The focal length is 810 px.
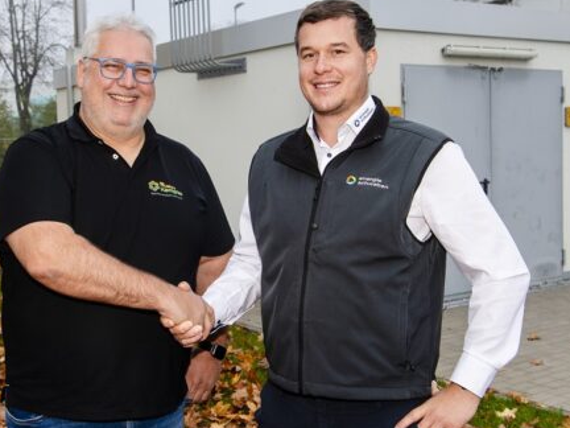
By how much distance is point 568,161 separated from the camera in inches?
382

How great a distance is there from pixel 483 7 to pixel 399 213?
23.4 feet

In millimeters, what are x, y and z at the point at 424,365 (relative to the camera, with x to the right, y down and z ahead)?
(381, 415, 2275)

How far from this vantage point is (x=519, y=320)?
87.0 inches

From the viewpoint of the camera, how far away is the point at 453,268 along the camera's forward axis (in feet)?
26.8

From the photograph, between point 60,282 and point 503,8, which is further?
point 503,8

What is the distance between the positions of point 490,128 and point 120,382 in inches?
279

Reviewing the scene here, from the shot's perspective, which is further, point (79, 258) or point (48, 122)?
point (48, 122)

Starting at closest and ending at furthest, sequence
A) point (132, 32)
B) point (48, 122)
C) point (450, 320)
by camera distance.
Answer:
point (132, 32) → point (450, 320) → point (48, 122)

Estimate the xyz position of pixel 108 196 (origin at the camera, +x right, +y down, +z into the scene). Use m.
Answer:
(-0.54, -0.05, 2.43)

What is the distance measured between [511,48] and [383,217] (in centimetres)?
727

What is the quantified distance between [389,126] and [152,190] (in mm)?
761

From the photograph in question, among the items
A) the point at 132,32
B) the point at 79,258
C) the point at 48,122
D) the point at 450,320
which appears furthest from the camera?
the point at 48,122

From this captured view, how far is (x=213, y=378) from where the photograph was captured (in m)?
2.82

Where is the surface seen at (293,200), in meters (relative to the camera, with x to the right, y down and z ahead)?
(0.02, -0.04, 2.40)

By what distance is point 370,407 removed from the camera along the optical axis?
7.39 ft

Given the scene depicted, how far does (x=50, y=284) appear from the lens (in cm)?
218

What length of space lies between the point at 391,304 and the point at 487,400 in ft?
11.1

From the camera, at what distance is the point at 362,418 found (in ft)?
7.38

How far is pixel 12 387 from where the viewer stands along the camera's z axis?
7.91ft

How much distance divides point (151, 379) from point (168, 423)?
22 cm

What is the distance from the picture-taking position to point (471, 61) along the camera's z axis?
28.7ft
